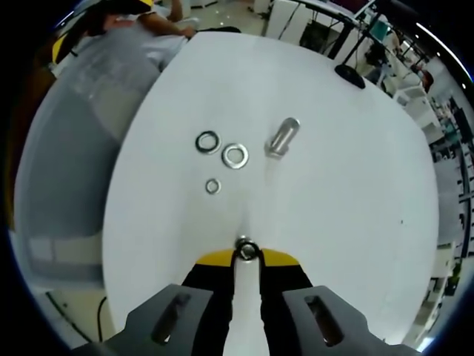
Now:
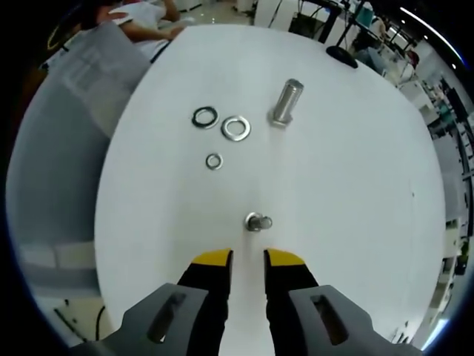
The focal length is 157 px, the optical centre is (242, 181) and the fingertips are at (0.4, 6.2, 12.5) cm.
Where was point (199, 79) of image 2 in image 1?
[204, 99]
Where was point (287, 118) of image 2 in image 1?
[284, 149]
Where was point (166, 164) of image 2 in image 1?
[170, 183]
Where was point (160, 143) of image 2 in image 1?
[165, 163]
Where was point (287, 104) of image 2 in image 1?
[284, 140]
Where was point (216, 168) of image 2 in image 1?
[214, 193]
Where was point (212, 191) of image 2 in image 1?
[209, 212]
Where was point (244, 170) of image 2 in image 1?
[238, 196]
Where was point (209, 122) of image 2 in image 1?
[211, 148]
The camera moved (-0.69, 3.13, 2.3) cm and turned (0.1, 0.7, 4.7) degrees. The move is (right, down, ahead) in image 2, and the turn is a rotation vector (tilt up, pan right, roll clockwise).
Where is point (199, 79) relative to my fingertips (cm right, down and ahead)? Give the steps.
Match in image 1: (204, 99)
Lens distortion: too large to triangulate
Estimated depth ~ 20.2 cm
Right of the camera ~ -6.6 cm
Down from the camera ~ -15.9 cm
Offset = (right, down, depth) - fingertips = (-6.6, -15.9, 20.2) - (0.4, 6.2, 12.5) = (-7.0, -22.1, 7.7) cm
Between the fingers? no
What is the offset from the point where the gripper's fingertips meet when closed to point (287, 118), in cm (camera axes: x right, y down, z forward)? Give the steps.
Match in image 1: (284, 149)
Lens distortion: too large to triangulate
Estimated depth ~ 17.3 cm
Right of the camera ~ 5.5 cm
Down from the camera ~ -7.6 cm
Offset = (right, down, depth) - fingertips = (5.5, -7.6, 17.3) - (0.4, 6.2, 12.5) = (5.1, -13.8, 4.8) cm
Between the fingers? no
